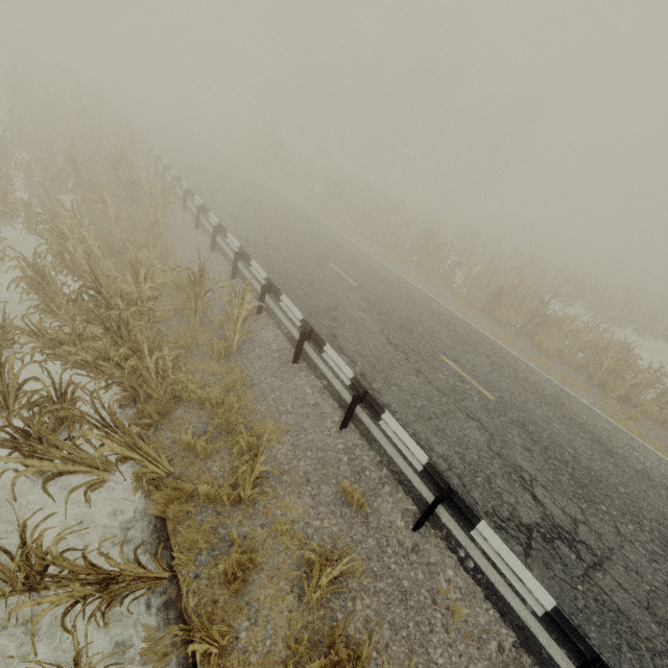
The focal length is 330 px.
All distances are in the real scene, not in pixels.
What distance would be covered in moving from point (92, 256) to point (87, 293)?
8.23 feet

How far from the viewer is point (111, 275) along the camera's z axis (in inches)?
321

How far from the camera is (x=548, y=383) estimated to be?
9.97m

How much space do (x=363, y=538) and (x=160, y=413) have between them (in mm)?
3695

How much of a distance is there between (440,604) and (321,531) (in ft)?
5.68

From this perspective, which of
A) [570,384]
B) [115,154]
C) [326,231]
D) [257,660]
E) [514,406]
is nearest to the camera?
[257,660]

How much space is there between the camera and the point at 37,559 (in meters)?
3.29

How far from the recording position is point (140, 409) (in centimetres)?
528

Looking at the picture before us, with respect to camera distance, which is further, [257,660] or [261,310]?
[261,310]

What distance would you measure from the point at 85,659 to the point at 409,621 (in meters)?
3.59

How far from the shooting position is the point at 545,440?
7.35 m

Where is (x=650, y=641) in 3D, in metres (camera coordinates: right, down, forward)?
(4.19, 4.06, 4.41)

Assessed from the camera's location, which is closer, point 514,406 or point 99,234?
point 514,406

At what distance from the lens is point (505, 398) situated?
838 cm

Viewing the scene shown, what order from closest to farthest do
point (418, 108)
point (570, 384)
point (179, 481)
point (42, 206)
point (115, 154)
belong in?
1. point (179, 481)
2. point (42, 206)
3. point (570, 384)
4. point (115, 154)
5. point (418, 108)

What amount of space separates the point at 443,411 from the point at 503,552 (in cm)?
324

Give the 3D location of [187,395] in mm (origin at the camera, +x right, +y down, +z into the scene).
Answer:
(-2478, 1032, 5645)

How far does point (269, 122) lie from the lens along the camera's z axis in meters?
29.9

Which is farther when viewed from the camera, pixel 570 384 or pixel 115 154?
pixel 115 154

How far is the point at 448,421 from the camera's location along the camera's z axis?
7012 mm

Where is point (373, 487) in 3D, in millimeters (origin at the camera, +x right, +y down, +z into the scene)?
(634, 2494, 5410)

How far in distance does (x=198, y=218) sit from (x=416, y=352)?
9286 mm
